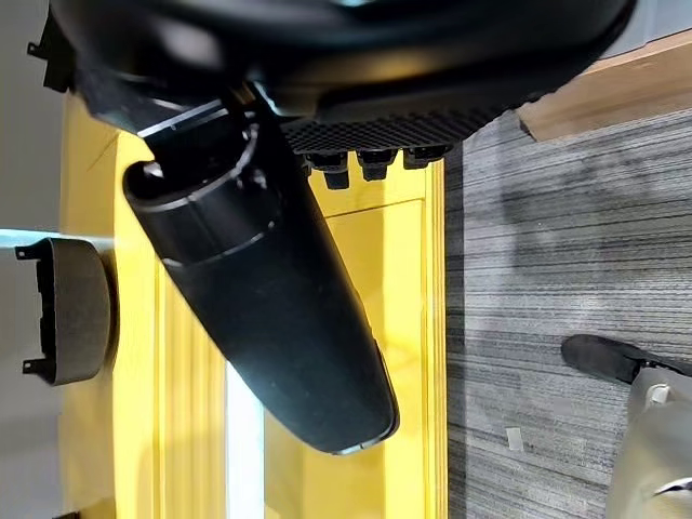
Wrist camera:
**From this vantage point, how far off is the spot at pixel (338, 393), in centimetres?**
8.8 cm.

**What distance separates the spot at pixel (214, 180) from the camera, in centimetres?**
The depth is 5.8 cm.

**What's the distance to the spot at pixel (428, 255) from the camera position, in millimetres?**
Around 534 mm.

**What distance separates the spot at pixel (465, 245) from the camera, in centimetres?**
67.8 cm, roughly.

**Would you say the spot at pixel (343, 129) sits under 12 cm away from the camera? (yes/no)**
yes

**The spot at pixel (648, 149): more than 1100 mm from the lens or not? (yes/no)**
no

